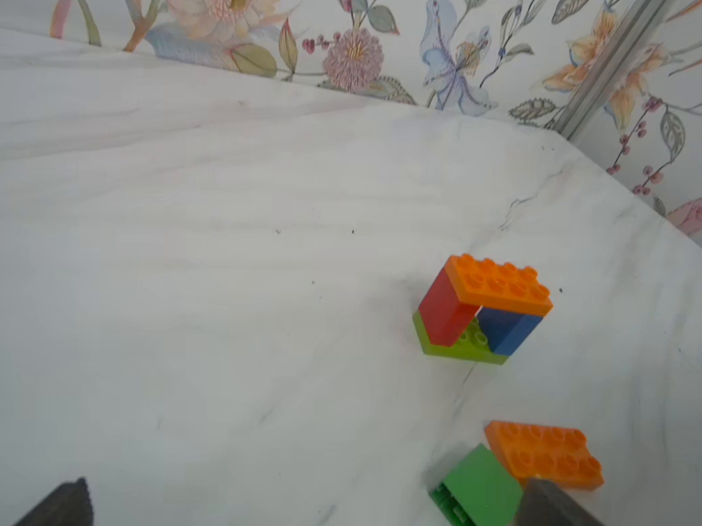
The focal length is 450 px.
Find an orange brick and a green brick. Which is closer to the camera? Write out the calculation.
Orange brick: pixel (489, 285), depth: about 27.5 cm
Green brick: pixel (476, 496), depth: about 21.7 cm
Depths: 21.7 < 27.5
Answer: green brick
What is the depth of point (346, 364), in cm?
27.2
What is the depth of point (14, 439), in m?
0.188
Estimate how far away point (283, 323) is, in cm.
28.0
